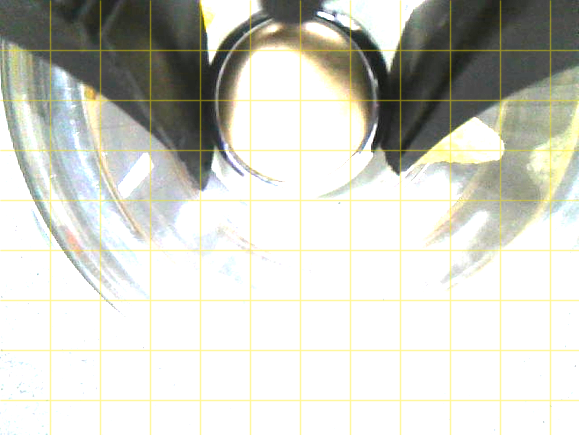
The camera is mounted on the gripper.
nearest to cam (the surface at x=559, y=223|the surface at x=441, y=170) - the surface at x=559, y=223
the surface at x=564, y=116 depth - 182 mm
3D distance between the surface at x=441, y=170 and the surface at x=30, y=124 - 202 mm
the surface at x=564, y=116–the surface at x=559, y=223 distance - 45 mm
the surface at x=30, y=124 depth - 183 mm
